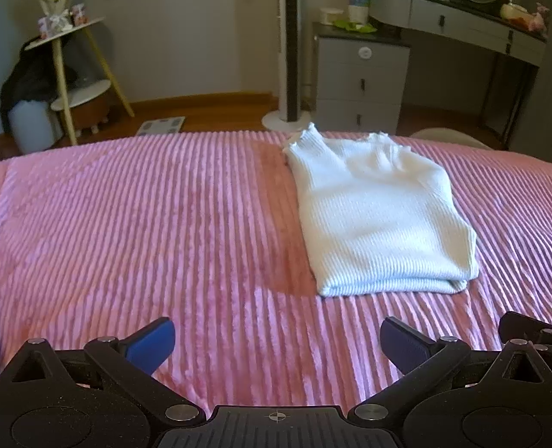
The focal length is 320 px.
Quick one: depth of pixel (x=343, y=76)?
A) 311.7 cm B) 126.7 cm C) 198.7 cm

B

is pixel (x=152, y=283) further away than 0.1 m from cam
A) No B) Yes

B

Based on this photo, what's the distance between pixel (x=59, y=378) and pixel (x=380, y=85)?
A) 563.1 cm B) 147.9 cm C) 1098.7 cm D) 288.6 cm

B

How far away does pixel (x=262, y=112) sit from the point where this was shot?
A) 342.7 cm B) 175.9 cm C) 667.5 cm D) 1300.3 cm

B

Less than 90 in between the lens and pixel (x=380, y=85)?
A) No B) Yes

B

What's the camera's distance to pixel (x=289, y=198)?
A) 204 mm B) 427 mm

B

